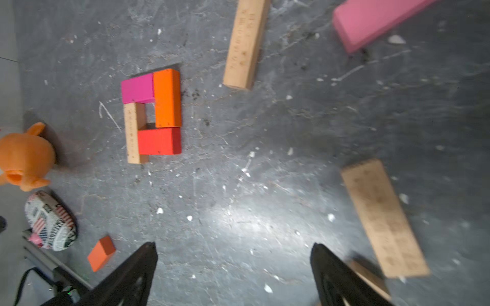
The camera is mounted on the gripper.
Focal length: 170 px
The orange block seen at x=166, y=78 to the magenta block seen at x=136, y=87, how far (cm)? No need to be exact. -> 5
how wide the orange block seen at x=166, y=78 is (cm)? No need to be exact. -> 3
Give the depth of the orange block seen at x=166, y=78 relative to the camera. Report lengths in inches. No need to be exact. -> 8
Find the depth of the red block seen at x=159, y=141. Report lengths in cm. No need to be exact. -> 21
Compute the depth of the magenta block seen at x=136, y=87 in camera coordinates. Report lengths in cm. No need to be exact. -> 22
